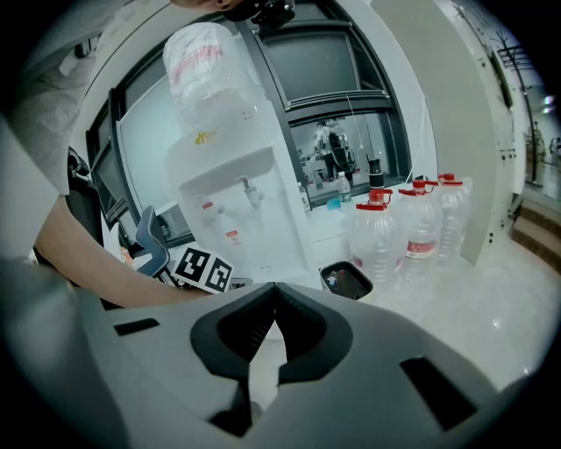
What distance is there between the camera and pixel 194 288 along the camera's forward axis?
17.9 centimetres

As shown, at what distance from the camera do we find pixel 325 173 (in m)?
1.11

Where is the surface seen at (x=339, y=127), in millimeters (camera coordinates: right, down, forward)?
(528, -787, 934)

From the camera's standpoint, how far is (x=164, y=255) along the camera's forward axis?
0.73 meters

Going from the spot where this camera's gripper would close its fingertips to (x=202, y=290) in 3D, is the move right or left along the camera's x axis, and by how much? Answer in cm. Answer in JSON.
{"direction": "left", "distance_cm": 11.2}

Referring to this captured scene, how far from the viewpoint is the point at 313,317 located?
0.06 metres

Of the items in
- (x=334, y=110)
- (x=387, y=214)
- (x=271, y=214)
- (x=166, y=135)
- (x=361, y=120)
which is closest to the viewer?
(x=271, y=214)

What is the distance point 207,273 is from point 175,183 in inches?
9.24

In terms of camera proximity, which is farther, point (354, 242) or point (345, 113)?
point (345, 113)

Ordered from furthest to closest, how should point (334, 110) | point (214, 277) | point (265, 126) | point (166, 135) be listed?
1. point (166, 135)
2. point (334, 110)
3. point (265, 126)
4. point (214, 277)

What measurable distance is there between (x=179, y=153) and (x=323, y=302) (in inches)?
14.46

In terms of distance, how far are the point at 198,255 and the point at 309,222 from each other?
67.4cm

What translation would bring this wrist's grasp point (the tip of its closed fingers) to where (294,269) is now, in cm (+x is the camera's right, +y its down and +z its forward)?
(5.7, 9.1, 26.0)

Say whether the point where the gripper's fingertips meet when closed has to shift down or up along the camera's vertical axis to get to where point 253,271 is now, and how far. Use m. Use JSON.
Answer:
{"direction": "down", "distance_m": 0.104}

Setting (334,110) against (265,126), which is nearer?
(265,126)

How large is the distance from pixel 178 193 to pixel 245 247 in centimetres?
22.6

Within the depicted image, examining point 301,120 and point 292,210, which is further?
point 301,120

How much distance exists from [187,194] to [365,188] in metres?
1.09

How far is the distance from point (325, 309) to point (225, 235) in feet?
1.08

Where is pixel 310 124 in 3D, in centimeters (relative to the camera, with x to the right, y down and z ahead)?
(26.1, -75.3, 90.2)

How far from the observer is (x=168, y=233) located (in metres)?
1.32

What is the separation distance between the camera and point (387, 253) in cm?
44.0

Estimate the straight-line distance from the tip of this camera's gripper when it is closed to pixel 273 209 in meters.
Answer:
0.22

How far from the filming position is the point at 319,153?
40.46 inches

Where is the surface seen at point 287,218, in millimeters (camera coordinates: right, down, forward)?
(25, -2, 318)

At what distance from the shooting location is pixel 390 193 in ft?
1.56

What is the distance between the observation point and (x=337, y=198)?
2.808ft
